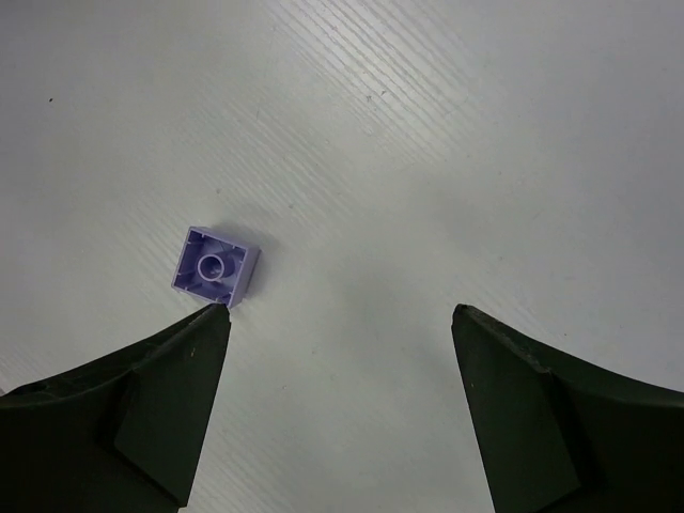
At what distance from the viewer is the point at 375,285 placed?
21.8 centimetres

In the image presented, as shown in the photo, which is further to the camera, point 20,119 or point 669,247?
point 20,119

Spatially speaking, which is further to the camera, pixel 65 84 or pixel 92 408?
pixel 65 84

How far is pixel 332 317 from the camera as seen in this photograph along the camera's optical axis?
22.1 centimetres

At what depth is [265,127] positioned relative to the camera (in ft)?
0.71

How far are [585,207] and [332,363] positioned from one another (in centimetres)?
15.0

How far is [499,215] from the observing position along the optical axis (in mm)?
211

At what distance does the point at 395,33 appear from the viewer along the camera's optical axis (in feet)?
0.69

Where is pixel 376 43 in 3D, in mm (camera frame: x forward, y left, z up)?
(210, -19, 106)

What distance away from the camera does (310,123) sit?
21.5cm

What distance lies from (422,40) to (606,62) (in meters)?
0.09

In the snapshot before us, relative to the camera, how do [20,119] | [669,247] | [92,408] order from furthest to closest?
[20,119] → [669,247] → [92,408]

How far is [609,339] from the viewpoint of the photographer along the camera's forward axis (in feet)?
0.69

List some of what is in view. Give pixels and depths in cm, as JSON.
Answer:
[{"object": "purple brick", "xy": [215, 266], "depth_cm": 20.8}]

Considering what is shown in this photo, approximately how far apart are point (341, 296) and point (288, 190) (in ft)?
0.20

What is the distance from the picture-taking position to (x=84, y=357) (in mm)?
233

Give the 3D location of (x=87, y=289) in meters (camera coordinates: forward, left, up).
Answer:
(0.230, 0.138, -0.019)

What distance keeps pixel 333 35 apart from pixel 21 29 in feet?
0.55
